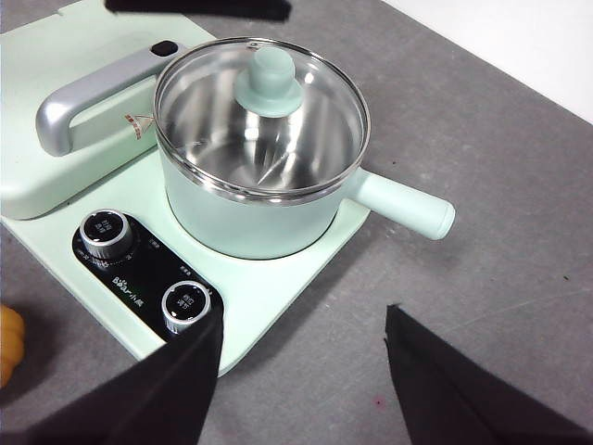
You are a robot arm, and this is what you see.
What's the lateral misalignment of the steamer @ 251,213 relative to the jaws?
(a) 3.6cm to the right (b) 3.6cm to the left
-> (b) 3.6cm to the left
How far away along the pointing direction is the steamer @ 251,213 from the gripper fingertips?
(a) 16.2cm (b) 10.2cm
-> (a) 16.2cm
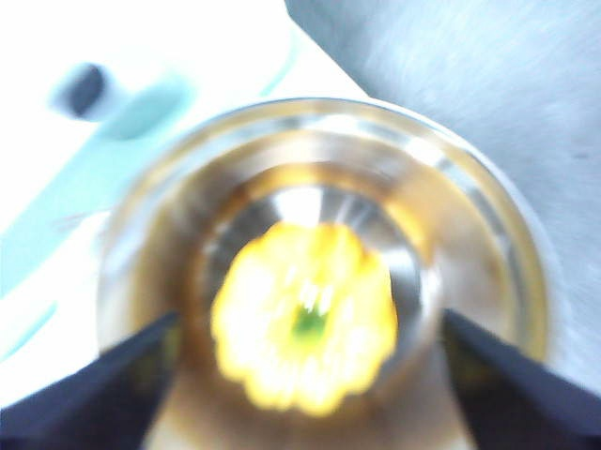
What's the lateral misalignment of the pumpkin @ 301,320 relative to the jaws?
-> 0.3cm to the left.
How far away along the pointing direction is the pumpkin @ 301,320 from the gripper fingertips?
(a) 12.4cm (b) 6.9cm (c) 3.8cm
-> (c) 3.8cm
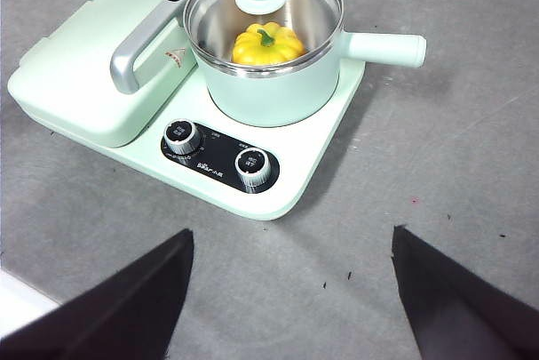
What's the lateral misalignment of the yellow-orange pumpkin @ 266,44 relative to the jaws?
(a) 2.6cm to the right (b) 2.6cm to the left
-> (b) 2.6cm to the left
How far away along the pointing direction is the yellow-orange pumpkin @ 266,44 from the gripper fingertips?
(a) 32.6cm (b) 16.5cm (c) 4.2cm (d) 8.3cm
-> (a) 32.6cm
